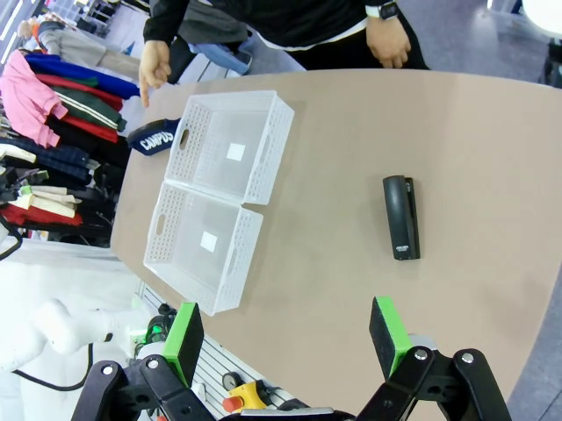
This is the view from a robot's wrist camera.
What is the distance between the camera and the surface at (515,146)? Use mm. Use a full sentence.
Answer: The surface at (515,146) is at a depth of 352mm.
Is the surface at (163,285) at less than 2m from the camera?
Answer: Yep.
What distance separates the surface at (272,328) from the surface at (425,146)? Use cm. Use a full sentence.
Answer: A straight line from the surface at (272,328) to the surface at (425,146) would be 40.7cm long.
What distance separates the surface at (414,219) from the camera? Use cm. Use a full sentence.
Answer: Relative to the camera, the surface at (414,219) sits at a depth of 42.4cm.
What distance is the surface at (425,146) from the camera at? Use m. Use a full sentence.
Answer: Looking through the camera, the surface at (425,146) is about 0.438m away.
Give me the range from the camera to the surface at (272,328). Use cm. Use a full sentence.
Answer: The distance between the lens and the surface at (272,328) is 56.1cm.
